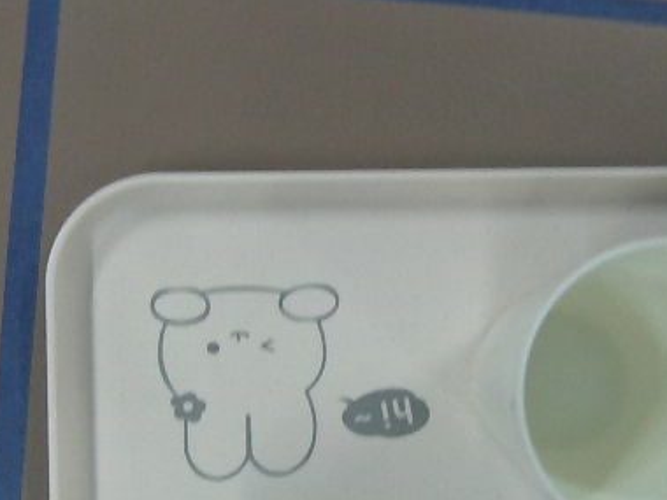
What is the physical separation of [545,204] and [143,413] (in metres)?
0.142

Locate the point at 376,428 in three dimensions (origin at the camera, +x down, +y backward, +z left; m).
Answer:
(0.055, -0.250, -0.013)

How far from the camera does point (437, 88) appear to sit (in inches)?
10.67

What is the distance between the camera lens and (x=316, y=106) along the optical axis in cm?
26.6

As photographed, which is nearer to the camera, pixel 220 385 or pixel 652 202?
pixel 220 385

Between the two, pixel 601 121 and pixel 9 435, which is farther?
pixel 601 121

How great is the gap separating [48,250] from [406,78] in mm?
125

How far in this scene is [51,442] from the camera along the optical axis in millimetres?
242

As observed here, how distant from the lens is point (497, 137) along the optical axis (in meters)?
0.272

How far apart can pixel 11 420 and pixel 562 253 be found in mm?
179

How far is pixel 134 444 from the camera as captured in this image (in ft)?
0.799

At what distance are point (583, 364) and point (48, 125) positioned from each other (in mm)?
182

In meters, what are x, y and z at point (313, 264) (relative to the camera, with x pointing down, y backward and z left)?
(0.004, -0.253, 0.006)

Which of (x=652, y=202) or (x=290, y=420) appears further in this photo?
(x=652, y=202)

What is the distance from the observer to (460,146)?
27.0cm

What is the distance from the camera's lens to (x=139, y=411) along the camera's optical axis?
0.244m

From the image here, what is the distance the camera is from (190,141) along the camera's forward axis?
0.260 metres

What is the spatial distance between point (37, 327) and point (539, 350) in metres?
0.155

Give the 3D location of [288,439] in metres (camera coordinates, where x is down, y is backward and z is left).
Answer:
(0.058, -0.247, 0.014)

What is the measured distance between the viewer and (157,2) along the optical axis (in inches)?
10.33

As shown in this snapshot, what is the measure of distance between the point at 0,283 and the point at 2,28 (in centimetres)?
7.7
